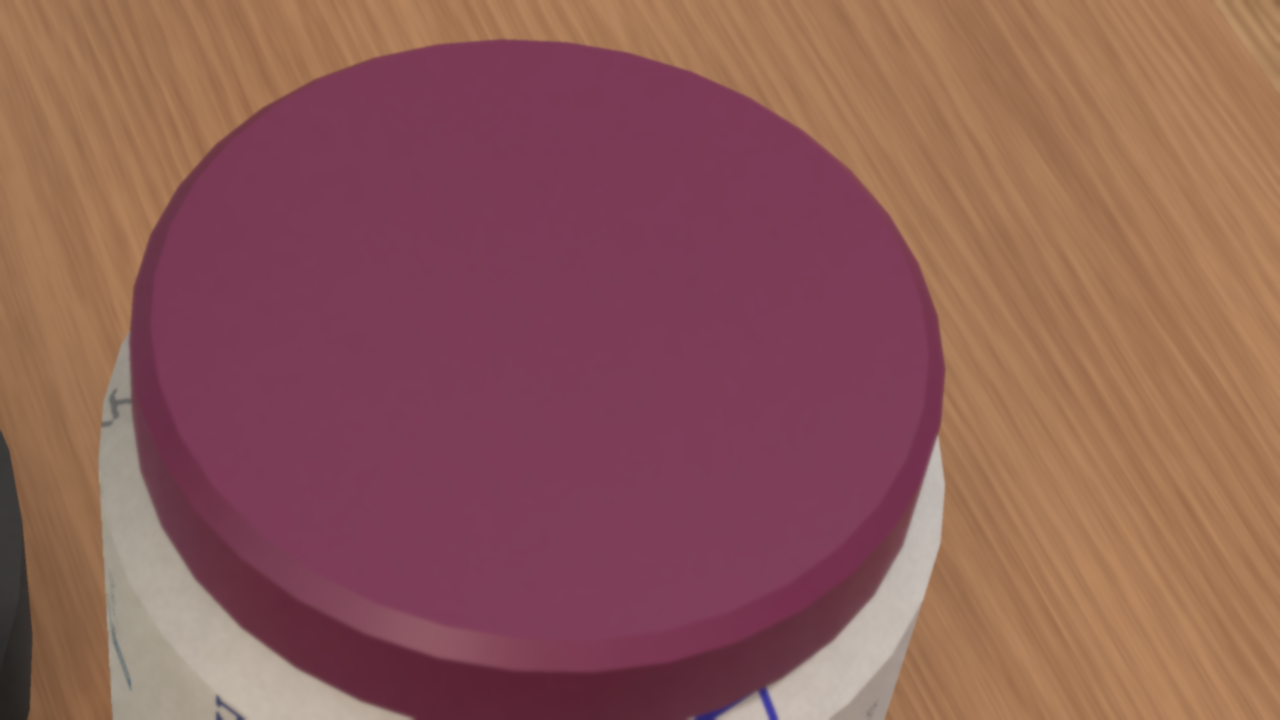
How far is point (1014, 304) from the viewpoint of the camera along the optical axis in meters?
0.475

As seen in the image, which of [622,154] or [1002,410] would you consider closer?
[622,154]

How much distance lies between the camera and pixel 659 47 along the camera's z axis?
503 mm

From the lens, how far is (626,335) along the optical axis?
27.9 centimetres

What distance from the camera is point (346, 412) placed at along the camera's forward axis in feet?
0.884

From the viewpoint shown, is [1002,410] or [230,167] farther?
[1002,410]

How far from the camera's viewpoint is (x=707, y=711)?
26.8 centimetres

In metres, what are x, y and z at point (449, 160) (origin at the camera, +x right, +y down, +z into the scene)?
(-0.019, -0.020, 0.291)

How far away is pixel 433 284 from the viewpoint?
0.280 metres

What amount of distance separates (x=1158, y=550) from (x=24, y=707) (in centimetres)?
17.0

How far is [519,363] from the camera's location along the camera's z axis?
0.903 feet

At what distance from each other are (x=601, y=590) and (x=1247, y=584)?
0.208 m

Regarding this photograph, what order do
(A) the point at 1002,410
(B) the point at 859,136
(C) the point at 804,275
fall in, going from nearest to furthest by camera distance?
(C) the point at 804,275 < (A) the point at 1002,410 < (B) the point at 859,136

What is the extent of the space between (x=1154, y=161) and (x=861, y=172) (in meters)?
0.051

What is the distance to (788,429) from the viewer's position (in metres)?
0.274

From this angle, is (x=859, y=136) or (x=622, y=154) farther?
(x=859, y=136)

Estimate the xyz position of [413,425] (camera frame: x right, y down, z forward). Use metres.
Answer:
(-0.021, 0.006, 0.269)

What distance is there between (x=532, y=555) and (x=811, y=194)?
5.3 centimetres

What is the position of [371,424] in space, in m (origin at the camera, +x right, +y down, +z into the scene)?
(-0.025, 0.006, 0.269)

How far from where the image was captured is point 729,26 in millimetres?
508

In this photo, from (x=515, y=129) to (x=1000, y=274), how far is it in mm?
198

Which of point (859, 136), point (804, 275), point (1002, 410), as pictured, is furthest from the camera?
point (859, 136)

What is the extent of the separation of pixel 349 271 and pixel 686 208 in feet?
0.113
